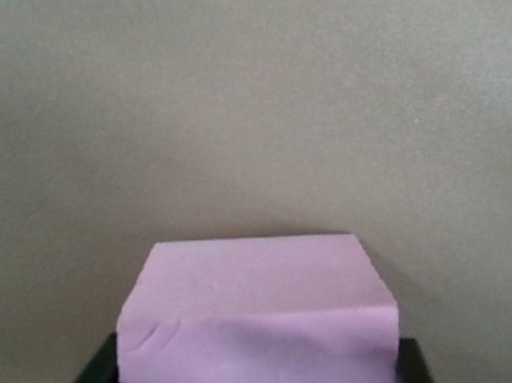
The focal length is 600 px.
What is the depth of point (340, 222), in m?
0.19
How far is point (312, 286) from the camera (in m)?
0.15
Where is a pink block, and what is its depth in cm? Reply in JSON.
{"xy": [256, 341], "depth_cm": 13.4}
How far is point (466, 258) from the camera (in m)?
0.20
